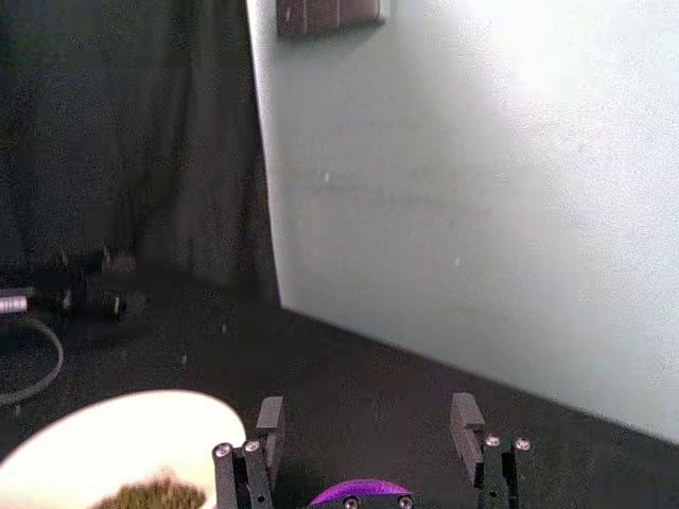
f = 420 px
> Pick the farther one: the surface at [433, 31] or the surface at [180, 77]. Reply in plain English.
The surface at [180, 77] is further away.
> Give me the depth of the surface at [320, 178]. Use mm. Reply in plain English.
957 millimeters from the camera.
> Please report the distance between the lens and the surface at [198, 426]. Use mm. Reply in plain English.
287 millimeters from the camera.
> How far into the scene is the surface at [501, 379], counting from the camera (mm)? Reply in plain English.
Depth: 779 millimeters.
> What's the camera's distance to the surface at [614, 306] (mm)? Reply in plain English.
636 millimeters.
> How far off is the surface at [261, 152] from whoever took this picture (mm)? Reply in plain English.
Somewhere near 952 millimeters.
